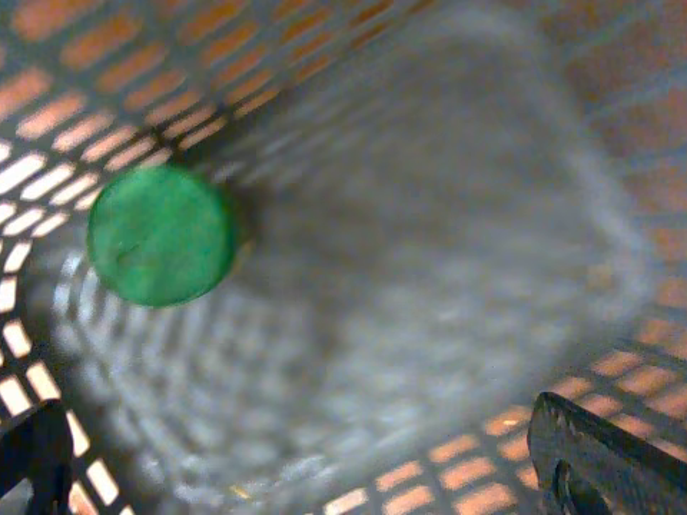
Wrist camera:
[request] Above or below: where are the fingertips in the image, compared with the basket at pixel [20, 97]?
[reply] below
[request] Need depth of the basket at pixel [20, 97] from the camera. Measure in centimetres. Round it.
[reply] 16
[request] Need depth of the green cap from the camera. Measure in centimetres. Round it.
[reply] 21
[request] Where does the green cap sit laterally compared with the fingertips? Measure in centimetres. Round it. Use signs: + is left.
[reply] 6
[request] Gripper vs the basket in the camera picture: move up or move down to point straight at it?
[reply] up
